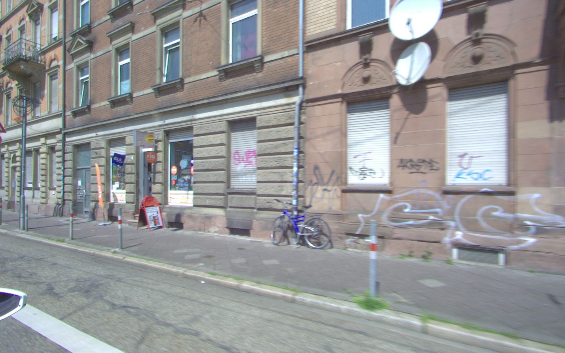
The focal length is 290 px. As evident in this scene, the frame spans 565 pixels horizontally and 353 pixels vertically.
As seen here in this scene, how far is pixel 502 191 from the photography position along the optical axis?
17.2ft

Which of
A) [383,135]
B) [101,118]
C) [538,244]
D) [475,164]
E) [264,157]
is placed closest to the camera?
[538,244]

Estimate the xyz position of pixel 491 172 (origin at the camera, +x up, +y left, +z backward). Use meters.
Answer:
(0.18, -4.02, -5.58)

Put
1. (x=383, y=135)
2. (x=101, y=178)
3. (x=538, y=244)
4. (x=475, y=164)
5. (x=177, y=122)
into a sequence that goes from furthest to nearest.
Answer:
(x=101, y=178) > (x=177, y=122) > (x=383, y=135) > (x=475, y=164) > (x=538, y=244)

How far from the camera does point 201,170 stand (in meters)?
9.21

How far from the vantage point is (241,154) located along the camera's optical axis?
8657 mm

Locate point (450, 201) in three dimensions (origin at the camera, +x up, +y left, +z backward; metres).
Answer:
(-0.38, -3.31, -5.72)

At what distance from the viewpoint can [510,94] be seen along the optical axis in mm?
5358

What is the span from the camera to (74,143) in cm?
1370

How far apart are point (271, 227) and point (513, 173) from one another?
5.29 meters

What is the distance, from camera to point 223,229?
28.3 ft

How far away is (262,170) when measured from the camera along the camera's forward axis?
7968 millimetres

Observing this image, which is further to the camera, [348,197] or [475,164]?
[348,197]

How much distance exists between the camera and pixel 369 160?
266 inches

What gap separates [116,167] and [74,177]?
3136 mm

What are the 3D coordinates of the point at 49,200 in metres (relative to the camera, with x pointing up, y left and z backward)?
(-0.94, 12.16, -15.04)

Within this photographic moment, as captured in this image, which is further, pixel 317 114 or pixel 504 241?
pixel 317 114

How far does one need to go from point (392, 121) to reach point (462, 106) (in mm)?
1323

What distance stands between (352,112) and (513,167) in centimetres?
336

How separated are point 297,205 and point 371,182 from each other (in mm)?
1866

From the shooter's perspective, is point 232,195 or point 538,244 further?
point 232,195

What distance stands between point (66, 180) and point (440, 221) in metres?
15.9

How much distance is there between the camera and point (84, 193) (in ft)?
44.4
